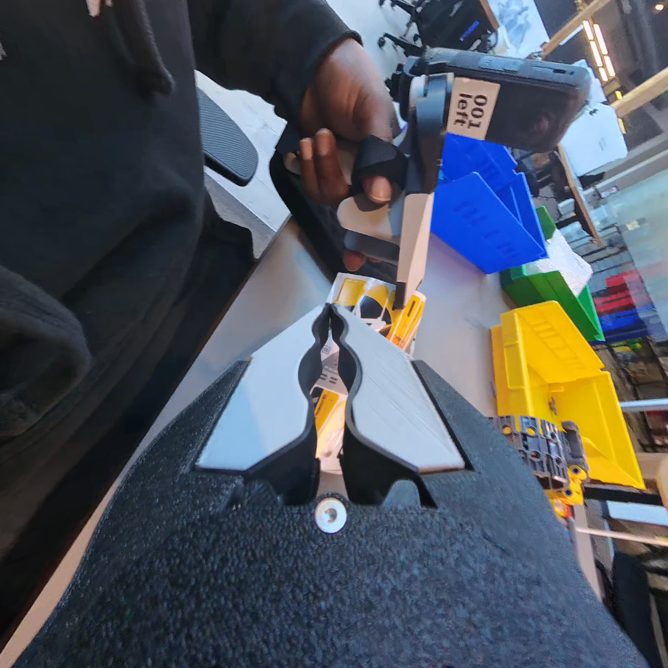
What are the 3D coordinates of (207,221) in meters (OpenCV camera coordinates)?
(-0.098, -0.087, 0.218)

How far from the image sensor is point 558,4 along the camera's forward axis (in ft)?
13.904

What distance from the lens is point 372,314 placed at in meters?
0.169

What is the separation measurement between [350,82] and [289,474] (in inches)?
9.33

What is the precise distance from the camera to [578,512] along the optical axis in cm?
52.6

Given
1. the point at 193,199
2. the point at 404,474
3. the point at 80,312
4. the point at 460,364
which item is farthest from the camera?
the point at 460,364

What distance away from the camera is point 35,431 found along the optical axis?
98mm

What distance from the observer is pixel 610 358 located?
412.0 centimetres

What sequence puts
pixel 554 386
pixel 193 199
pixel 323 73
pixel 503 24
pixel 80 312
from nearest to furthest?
pixel 80 312 < pixel 193 199 < pixel 323 73 < pixel 554 386 < pixel 503 24

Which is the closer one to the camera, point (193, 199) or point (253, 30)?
point (193, 199)

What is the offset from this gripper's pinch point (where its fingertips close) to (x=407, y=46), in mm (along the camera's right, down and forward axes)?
(671, -2622, 2417)

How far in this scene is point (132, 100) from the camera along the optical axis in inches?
4.49

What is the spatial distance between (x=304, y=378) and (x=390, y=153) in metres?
0.147

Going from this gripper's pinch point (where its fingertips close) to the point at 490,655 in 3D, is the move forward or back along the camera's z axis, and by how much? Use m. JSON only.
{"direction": "back", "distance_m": 0.115}

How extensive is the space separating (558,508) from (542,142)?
0.272 m

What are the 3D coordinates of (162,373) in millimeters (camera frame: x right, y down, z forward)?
(-101, 23, 165)

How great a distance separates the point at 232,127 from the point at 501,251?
0.457 m

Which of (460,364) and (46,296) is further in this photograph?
(460,364)

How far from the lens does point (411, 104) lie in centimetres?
17.5

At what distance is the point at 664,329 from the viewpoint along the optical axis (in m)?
3.378

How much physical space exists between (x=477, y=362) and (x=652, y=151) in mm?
7561

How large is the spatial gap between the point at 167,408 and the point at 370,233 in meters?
0.160

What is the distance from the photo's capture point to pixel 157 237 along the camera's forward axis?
0.414ft

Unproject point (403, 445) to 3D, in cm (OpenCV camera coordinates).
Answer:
(1.7, 2.7, 6.8)

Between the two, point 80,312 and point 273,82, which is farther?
point 273,82

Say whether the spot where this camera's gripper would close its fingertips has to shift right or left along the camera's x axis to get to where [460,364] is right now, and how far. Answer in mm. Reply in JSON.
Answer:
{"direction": "right", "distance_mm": 180}

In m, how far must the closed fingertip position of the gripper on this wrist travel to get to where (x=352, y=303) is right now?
0.023
